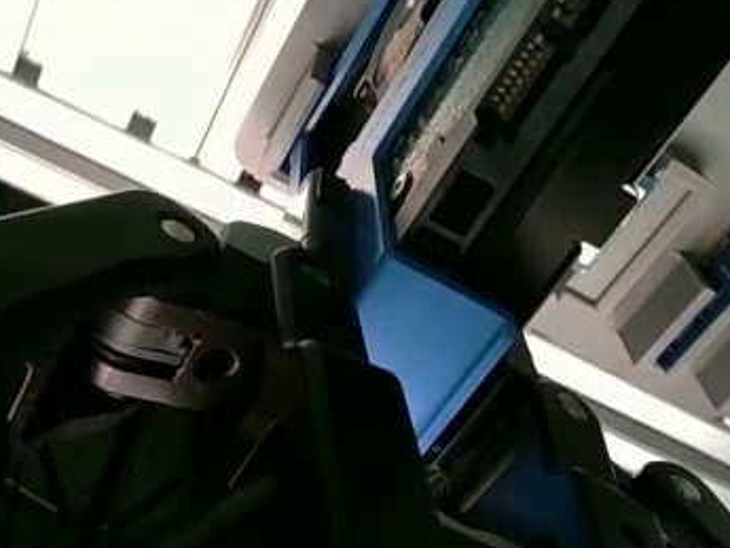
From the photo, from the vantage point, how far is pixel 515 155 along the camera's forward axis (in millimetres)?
121

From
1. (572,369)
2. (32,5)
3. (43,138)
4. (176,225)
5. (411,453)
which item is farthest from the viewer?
(572,369)

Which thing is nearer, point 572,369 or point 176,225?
point 176,225

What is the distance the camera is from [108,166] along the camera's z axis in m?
0.283

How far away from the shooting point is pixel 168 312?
0.103m

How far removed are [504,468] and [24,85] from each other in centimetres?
21.7

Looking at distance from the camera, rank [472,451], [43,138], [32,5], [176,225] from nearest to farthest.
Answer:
[176,225], [472,451], [32,5], [43,138]

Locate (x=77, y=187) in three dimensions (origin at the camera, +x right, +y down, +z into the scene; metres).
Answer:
(-0.099, -0.030, 0.284)

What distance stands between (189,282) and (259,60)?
176 mm

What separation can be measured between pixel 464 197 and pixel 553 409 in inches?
1.31

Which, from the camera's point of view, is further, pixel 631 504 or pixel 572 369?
pixel 572 369

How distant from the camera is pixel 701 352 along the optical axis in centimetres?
30.3

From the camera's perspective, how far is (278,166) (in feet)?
0.900

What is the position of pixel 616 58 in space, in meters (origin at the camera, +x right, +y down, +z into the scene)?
(0.033, -0.028, 0.113)

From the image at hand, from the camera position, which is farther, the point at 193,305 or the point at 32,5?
the point at 32,5

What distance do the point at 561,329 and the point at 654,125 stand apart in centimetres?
19.6

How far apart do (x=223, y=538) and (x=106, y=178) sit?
0.229 metres

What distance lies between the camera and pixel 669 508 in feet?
0.386

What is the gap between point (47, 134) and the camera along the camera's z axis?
27.8 cm

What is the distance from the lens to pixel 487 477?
126 mm

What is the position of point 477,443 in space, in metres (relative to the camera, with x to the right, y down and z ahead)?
(0.017, 0.027, 0.131)

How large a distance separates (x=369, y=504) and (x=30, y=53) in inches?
9.25

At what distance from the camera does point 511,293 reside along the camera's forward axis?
0.127 meters
